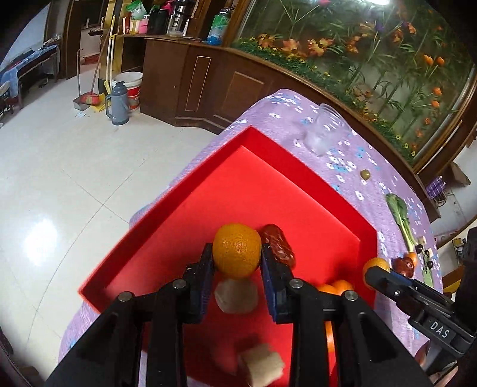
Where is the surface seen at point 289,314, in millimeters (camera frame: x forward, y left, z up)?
(67, -23, -51)

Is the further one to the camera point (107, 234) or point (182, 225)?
point (107, 234)

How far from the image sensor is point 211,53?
0.956 m

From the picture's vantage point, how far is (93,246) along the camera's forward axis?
711 millimetres

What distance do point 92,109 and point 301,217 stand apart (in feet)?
6.748

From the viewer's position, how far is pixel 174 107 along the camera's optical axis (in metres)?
1.249

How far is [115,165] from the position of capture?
3.333ft

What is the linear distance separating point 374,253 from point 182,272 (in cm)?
23.3

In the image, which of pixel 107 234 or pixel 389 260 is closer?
pixel 389 260

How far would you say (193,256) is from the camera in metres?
0.137

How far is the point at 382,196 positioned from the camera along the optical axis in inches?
13.93

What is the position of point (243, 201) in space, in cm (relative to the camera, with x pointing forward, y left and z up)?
(18.6, -0.6, 0.0)

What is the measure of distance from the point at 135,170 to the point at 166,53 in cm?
88.8

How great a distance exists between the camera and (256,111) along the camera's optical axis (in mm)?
349

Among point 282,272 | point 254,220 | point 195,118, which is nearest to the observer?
point 282,272

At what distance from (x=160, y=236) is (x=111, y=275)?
5.1cm

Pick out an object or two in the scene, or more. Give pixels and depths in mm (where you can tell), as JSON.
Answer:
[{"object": "orange", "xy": [236, 250], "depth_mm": 102}, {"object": "red tray", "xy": [167, 208], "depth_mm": 133}, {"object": "pale cube", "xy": [262, 364]}]

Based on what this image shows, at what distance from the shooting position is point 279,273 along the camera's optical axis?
0.087 meters
